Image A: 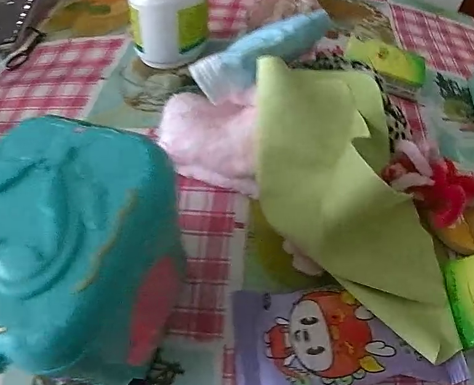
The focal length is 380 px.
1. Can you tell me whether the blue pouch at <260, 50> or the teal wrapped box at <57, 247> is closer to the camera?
the teal wrapped box
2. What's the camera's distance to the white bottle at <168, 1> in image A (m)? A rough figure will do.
0.23 m
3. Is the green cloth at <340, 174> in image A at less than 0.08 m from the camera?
no
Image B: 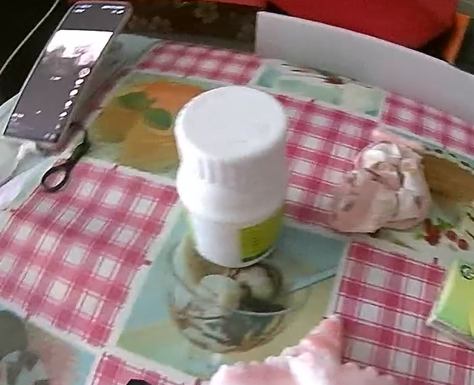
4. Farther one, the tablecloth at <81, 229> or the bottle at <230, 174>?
the tablecloth
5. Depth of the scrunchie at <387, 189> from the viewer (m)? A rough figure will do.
0.23 m
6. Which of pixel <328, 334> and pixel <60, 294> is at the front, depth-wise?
pixel <328, 334>
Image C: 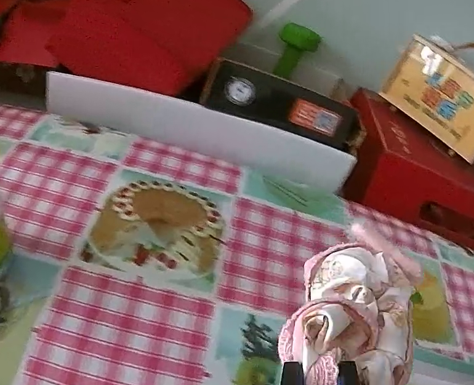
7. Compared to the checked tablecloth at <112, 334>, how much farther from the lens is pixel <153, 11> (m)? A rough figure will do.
0.20 m
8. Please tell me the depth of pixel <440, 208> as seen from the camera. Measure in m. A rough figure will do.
0.50 m
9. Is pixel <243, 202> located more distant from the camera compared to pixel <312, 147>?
no
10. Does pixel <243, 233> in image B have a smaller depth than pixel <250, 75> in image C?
yes
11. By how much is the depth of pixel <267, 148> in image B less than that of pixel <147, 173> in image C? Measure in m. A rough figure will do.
0.21 m
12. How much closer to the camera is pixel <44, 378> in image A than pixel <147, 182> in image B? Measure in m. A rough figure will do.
0.13 m
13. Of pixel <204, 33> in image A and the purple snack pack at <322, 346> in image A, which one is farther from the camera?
pixel <204, 33> in image A
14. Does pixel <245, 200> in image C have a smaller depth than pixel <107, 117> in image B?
no
